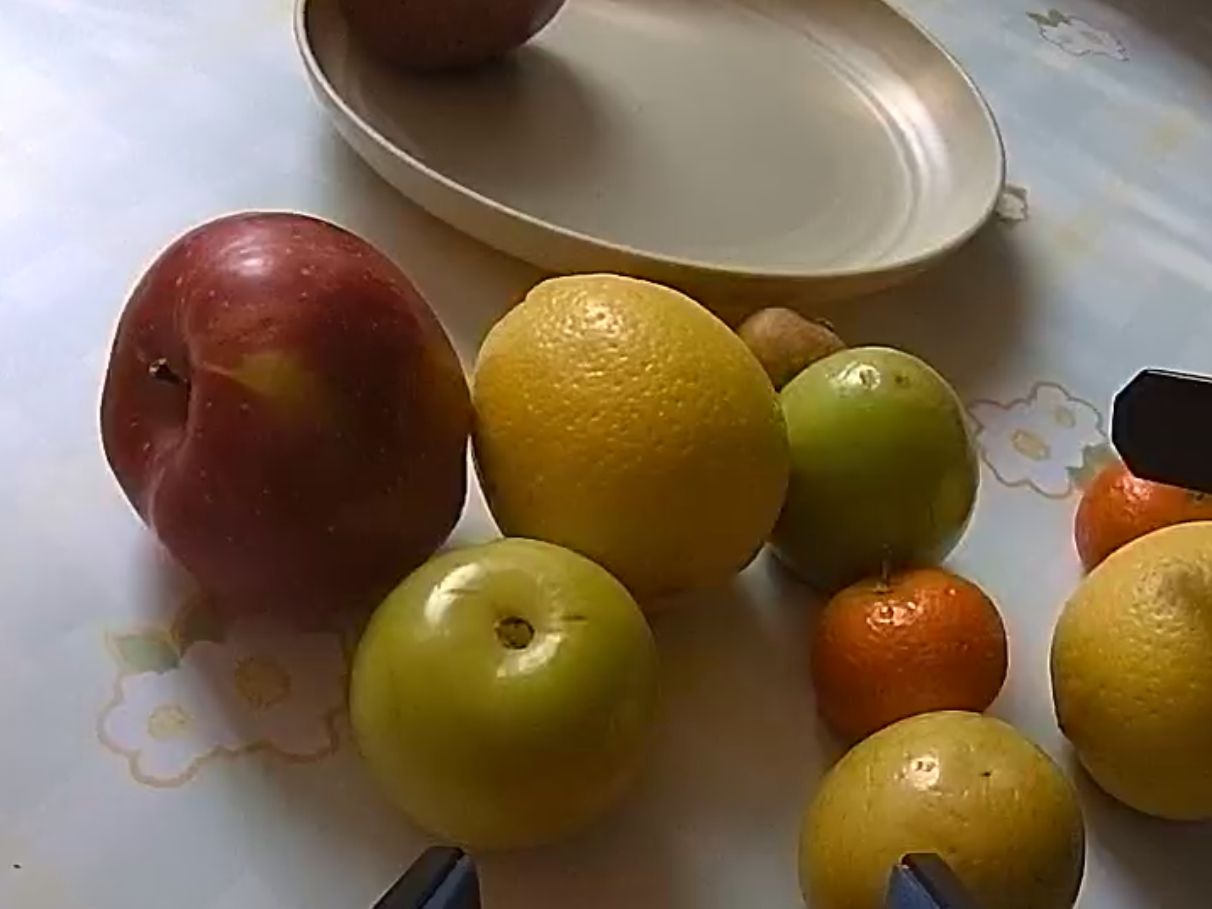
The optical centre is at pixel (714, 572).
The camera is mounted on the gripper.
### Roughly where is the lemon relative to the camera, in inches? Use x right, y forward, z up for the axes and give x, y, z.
3.6, 8.2, -0.6

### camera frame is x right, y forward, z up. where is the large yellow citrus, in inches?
-0.3, 8.0, 0.9

